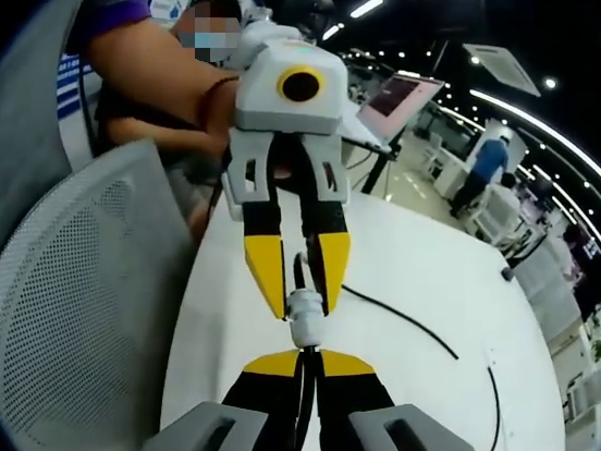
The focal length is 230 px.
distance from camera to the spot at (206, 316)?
0.244 m

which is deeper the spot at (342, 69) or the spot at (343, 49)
The spot at (343, 49)

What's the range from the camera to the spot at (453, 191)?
3.437 m

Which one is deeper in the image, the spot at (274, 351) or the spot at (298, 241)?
The spot at (298, 241)

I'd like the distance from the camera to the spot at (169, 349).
0.221 m

